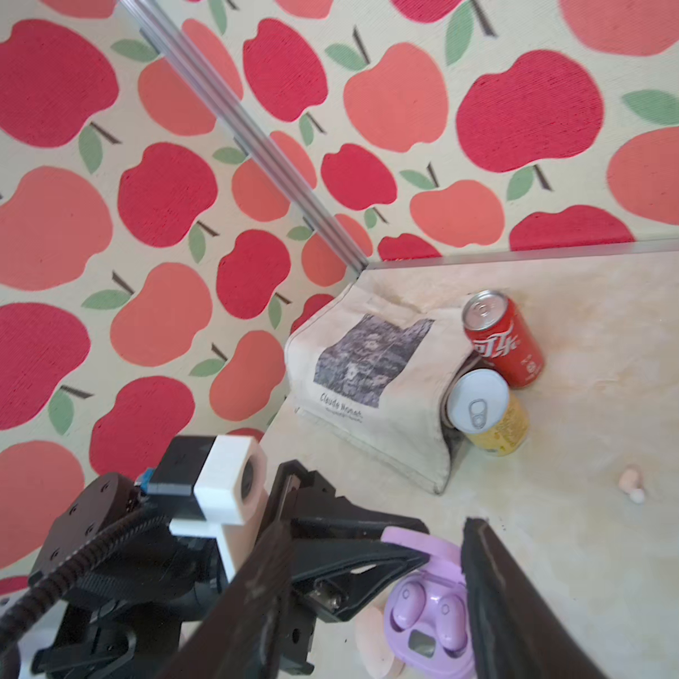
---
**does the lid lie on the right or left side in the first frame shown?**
right

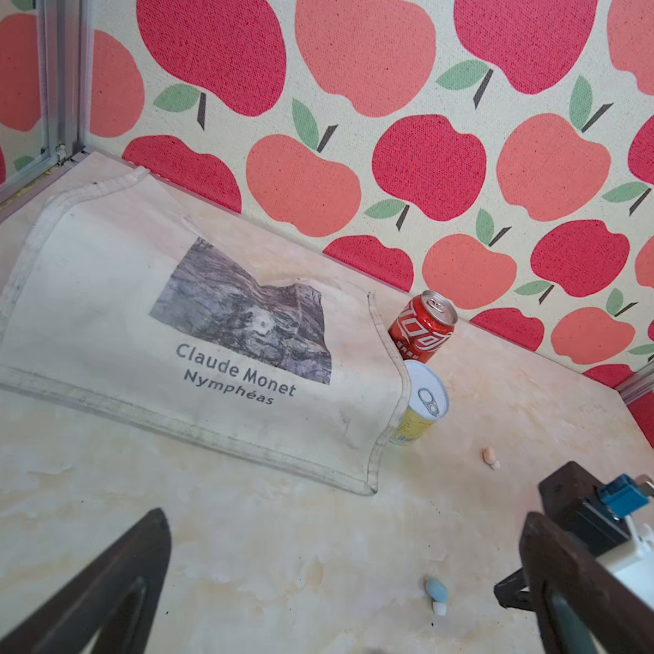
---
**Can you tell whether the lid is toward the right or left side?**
right

